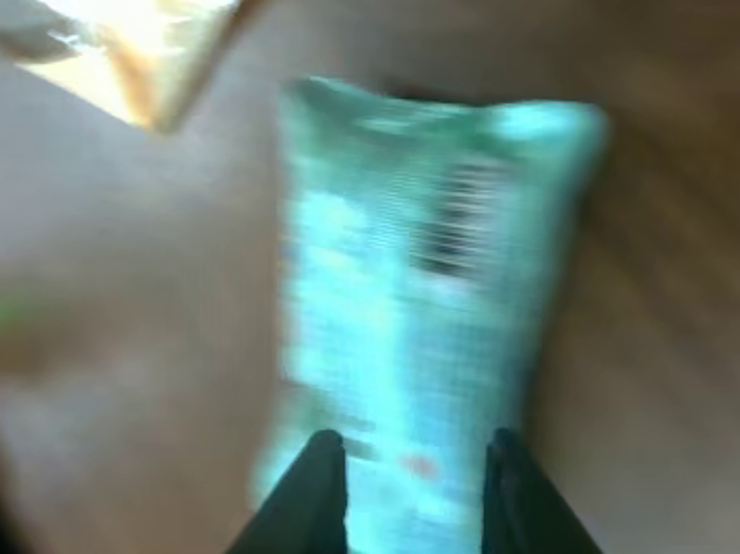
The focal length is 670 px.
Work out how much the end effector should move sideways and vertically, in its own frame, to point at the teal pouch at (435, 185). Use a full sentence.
The sideways and vertical offset from the gripper's axis to the teal pouch at (435, 185) is 0.2 in to the right and 0.9 in up.
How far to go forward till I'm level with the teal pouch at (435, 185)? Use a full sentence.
The approach-axis offset between the TCP and the teal pouch at (435, 185) is 2.0 in.
